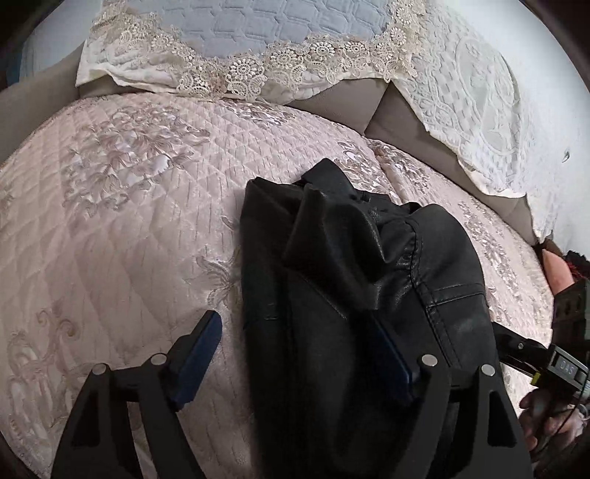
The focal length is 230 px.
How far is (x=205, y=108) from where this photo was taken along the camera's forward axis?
27.9 centimetres

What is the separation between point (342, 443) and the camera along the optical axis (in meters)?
0.068

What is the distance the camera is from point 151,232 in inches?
5.13

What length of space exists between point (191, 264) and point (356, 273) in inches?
3.75

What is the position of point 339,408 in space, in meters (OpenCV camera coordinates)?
(0.021, 0.067, 0.080)

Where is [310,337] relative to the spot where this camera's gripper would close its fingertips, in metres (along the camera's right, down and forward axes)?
(0.009, 0.004, -0.031)

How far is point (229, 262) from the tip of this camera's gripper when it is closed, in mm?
49

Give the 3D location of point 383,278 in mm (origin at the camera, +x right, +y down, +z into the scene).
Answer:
(49, 14, 115)

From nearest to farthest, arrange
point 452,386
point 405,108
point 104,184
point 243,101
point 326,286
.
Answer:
point 452,386, point 326,286, point 104,184, point 243,101, point 405,108

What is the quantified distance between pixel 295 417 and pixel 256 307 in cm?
5.8

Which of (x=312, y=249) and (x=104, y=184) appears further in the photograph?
(x=104, y=184)

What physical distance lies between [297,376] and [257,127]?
11.74 inches

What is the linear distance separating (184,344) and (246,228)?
0.087 m

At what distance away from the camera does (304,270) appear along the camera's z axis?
0.386 ft

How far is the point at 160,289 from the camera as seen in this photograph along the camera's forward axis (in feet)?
0.364

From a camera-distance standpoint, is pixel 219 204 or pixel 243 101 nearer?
pixel 219 204

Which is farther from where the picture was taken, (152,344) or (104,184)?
(104,184)

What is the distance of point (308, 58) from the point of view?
0.963 ft

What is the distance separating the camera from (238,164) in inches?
8.19

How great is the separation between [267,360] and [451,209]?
0.436 meters

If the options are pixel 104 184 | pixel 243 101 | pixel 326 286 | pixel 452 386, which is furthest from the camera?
pixel 243 101

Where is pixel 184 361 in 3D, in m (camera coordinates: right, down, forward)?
(-0.039, 0.039, 0.069)

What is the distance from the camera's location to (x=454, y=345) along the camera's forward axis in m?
0.090

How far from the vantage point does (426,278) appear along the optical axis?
114mm

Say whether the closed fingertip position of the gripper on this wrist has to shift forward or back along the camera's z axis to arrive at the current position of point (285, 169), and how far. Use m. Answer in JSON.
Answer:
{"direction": "forward", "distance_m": 0.099}

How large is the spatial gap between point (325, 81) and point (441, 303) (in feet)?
1.326

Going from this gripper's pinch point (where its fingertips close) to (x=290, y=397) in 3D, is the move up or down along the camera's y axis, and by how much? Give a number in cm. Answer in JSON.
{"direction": "down", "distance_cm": 3.0}
